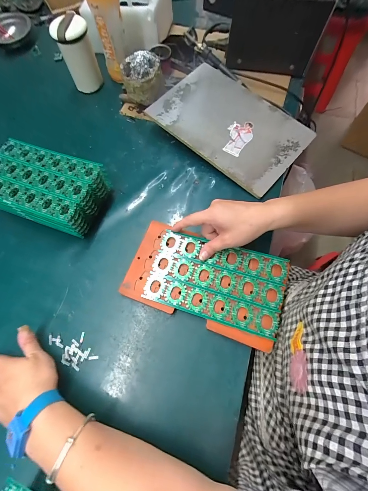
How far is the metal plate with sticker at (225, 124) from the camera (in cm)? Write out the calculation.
Opposite edges: (175, 84), (287, 168)
Physical size ≈ 29.1 cm
Size in the image = √((287 - 175)² + (168 - 84)²) = 140 px
Focal length ≈ 230 px
Distance from the camera = focal length · physical size / size in the image = 230 · 29.1 / 140 = 47.8 cm
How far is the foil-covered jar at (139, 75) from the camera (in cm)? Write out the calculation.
Opposite edges: (144, 50), (144, 106)
Physical size ≈ 12.4 cm
Size in the image = 106 - 50 = 56 px
Distance from the camera = focal length · physical size / size in the image = 230 · 12.4 / 56 = 50.9 cm
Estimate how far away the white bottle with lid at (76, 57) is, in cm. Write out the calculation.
Opposite edges: (61, 15), (98, 90)
Physical size ≈ 19.3 cm
Size in the image = √((98 - 61)² + (90 - 15)²) = 84 px
Distance from the camera = focal length · physical size / size in the image = 230 · 19.3 / 84 = 52.8 cm
